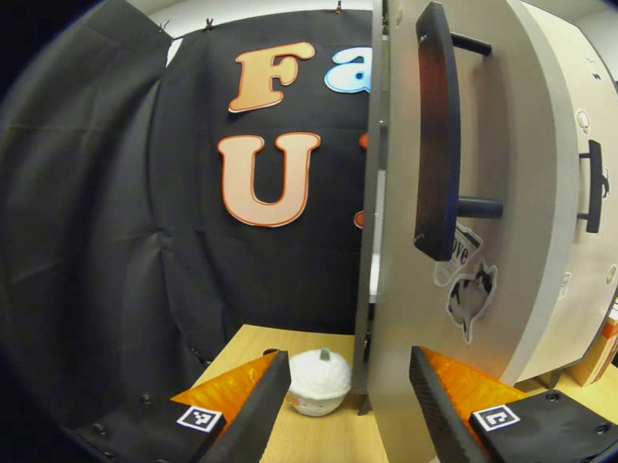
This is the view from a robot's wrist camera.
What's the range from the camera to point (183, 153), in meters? 0.848m.
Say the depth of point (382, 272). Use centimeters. 33.1cm.
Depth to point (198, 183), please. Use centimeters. 85.7cm.
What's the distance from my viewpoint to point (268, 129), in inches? 31.6in.
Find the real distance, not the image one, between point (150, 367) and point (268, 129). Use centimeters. 103.8cm.
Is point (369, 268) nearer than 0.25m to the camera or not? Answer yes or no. No.
